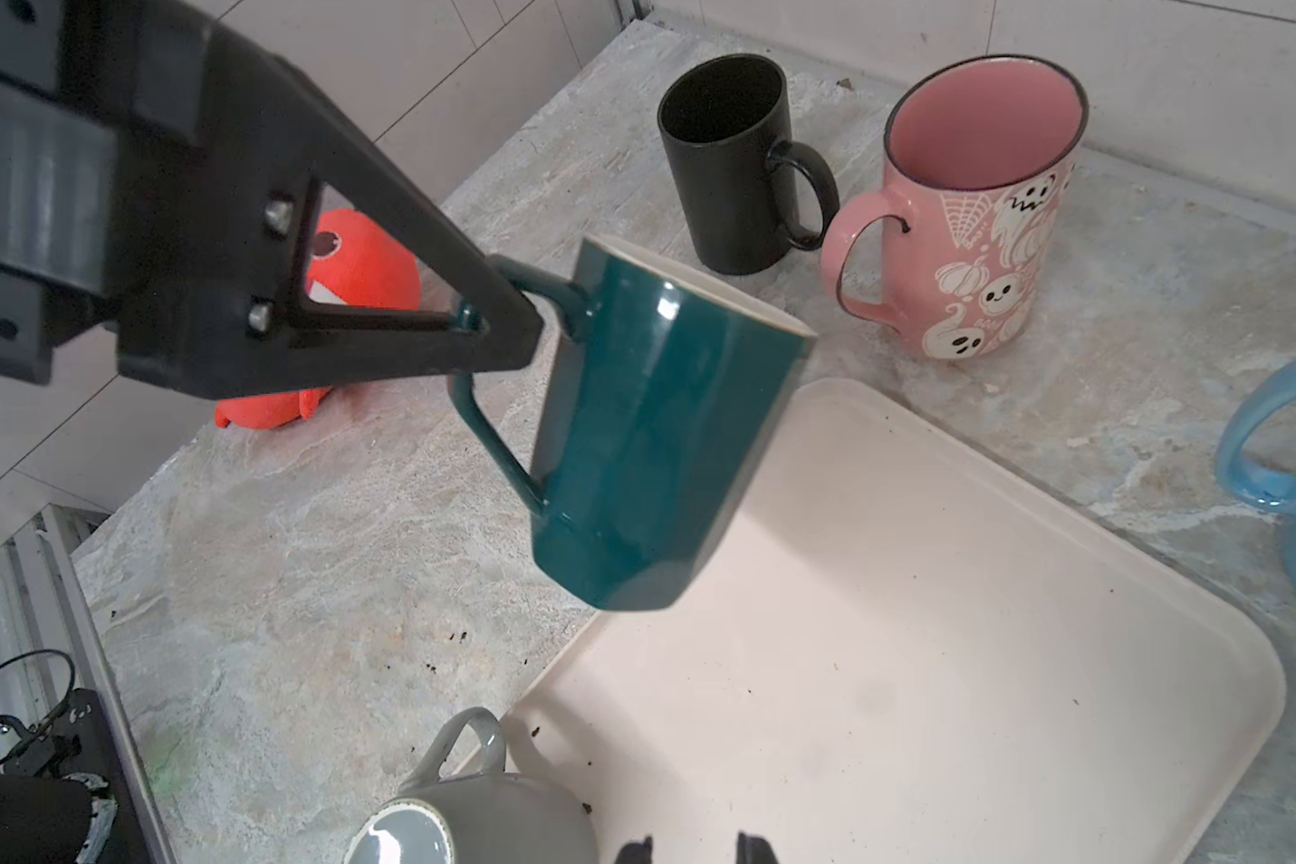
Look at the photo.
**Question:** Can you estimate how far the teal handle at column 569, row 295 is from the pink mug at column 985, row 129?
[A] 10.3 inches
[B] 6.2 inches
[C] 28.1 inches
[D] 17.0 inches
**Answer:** [A] 10.3 inches

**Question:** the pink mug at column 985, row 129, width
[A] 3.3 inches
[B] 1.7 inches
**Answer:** [A] 3.3 inches

